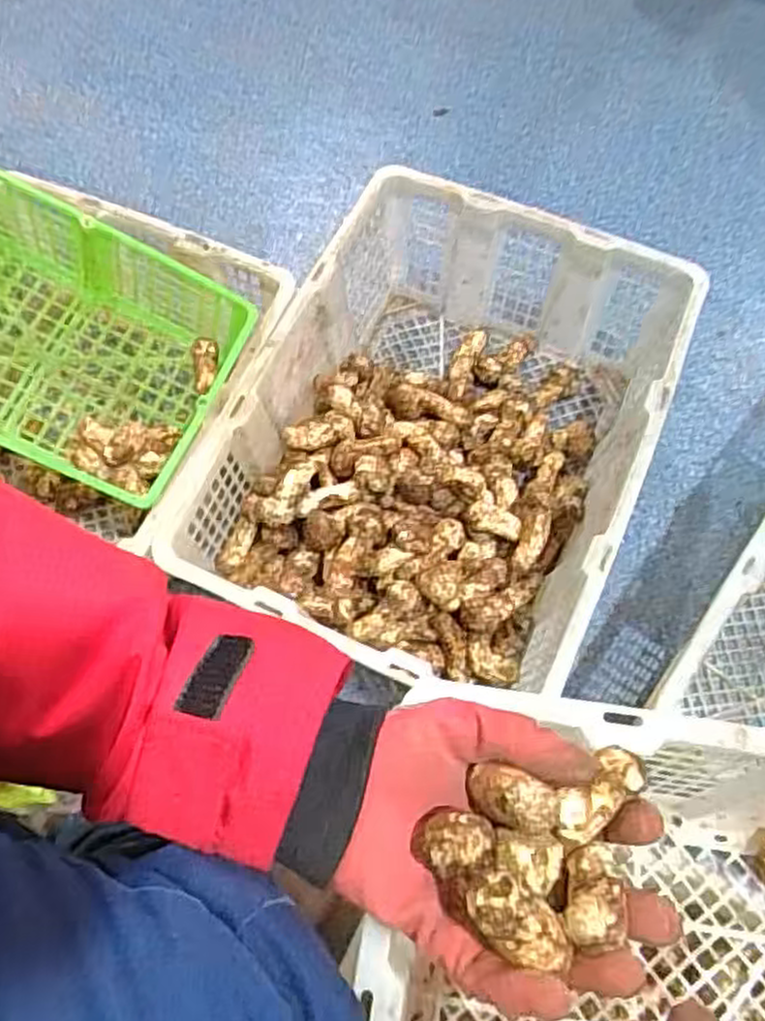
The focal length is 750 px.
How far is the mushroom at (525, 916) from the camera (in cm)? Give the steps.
Endpoints: (467, 884), (569, 966)
Physical size ≈ 4.9 cm
Size in pixels = √((569 − 467)² + (966 − 884)²) = 131 px
Distance from the camera = focal length × physical size ÷ size in pixels = 750 × 4.9 ÷ 131 = 28.1 cm
